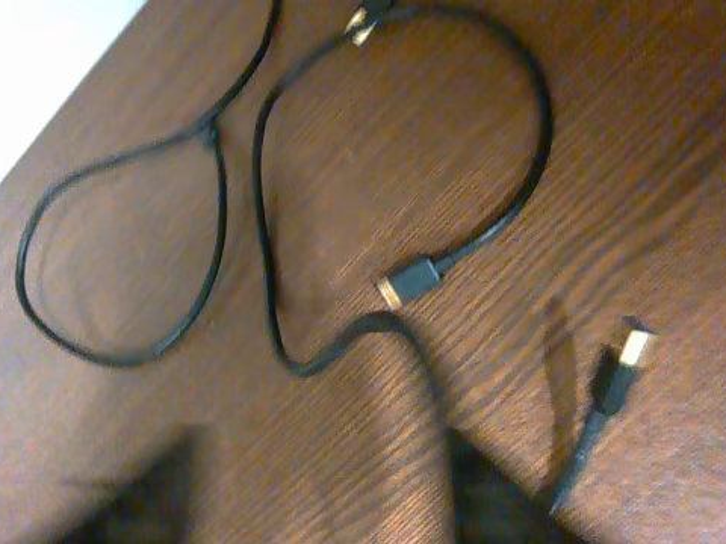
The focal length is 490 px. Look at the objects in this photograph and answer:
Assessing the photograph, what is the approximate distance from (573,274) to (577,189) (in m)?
0.038

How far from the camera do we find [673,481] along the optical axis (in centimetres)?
17.1

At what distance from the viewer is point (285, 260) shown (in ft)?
0.860

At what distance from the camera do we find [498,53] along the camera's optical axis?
0.819 ft

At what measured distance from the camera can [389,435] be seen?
0.212 metres

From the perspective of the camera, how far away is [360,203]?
0.834 feet

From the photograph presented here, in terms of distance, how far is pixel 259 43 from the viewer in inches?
12.81

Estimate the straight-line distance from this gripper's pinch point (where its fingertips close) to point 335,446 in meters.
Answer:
0.133

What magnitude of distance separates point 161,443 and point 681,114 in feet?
0.949

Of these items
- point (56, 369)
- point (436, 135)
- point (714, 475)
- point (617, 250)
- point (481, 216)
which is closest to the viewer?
point (714, 475)

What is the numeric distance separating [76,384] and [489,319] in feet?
0.831

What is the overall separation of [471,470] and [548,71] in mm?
215

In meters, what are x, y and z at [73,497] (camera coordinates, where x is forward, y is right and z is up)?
(0.269, -0.166, -0.130)

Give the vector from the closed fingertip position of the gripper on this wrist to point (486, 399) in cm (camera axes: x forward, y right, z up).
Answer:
(10.7, 5.6, -1.7)

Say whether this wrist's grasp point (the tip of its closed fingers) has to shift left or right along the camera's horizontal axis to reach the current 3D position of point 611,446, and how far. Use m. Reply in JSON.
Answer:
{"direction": "right", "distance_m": 0.095}

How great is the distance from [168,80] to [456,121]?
228 millimetres

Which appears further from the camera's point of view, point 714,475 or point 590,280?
point 590,280

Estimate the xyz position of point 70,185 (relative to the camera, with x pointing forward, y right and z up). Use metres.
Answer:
(0.363, -0.226, 0.067)

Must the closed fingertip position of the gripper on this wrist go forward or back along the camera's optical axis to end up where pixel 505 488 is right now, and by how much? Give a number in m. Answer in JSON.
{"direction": "back", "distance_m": 0.025}

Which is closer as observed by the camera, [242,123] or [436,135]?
[436,135]

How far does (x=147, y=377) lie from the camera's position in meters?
0.275

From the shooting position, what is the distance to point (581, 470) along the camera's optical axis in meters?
0.182

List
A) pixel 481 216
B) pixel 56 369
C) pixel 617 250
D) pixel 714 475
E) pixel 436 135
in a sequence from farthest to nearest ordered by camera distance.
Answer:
pixel 56 369 → pixel 436 135 → pixel 481 216 → pixel 617 250 → pixel 714 475

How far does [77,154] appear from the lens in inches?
14.65

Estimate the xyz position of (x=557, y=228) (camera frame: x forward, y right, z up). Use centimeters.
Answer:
(21.2, 8.1, 1.8)

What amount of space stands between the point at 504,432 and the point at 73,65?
0.432 metres
